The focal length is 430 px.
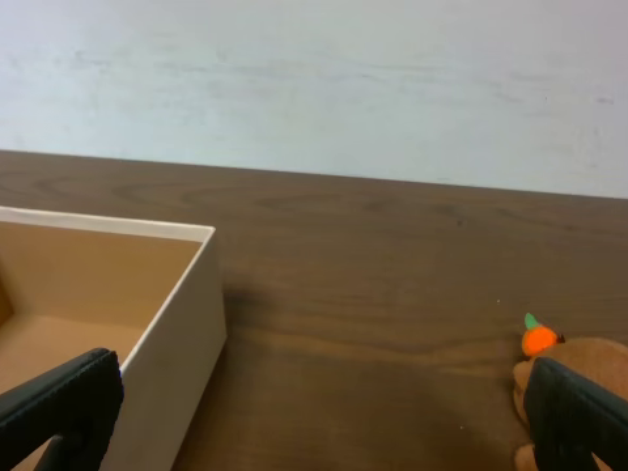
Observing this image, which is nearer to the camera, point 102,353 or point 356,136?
point 102,353

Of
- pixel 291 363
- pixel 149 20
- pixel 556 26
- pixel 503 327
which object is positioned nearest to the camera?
pixel 291 363

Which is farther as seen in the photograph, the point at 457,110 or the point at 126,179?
the point at 126,179

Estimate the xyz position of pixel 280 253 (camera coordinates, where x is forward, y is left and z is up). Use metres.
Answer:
(0.438, 0.034, -0.018)

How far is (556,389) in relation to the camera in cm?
8.2

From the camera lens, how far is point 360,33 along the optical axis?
1.652ft

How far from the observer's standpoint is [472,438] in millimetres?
266

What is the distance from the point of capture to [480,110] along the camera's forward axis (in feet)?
1.737

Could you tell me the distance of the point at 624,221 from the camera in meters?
0.516

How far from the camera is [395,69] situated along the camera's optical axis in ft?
1.702

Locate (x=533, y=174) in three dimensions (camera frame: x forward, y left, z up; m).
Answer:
(0.562, -0.293, 0.081)

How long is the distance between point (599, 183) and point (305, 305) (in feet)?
1.471

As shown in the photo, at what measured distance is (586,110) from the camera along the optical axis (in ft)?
1.678

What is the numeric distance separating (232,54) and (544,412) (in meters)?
0.548

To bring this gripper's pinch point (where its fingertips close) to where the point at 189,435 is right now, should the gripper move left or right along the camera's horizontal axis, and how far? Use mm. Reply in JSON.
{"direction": "left", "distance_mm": 78}

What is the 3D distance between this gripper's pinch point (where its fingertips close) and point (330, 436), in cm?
19.5

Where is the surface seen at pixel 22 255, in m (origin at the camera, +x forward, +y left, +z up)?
(0.313, 0.215, -0.015)

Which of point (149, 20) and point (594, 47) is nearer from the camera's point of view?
point (594, 47)

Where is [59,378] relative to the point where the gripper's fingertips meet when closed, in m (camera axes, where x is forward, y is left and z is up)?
(-0.018, 0.047, 0.008)

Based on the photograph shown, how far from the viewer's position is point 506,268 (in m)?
0.425

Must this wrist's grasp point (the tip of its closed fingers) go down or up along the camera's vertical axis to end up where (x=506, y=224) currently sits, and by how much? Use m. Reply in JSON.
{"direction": "up", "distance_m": 0.048}

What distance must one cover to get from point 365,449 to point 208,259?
15.2 centimetres

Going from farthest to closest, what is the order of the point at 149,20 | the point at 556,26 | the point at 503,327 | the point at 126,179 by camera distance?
the point at 126,179 → the point at 149,20 → the point at 556,26 → the point at 503,327

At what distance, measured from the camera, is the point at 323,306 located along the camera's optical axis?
371mm

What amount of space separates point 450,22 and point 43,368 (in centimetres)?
52.1

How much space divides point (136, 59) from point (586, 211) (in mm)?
620

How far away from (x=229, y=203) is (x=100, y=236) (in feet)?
0.788
